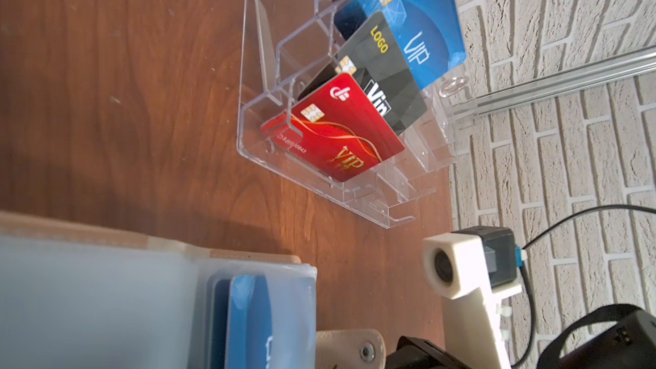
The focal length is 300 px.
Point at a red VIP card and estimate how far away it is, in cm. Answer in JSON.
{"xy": [340, 135], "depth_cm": 17.9}
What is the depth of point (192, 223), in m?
0.122
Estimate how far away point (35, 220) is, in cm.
8.1
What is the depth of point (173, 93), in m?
0.119
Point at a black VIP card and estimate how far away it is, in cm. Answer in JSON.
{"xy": [370, 55], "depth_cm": 15.0}
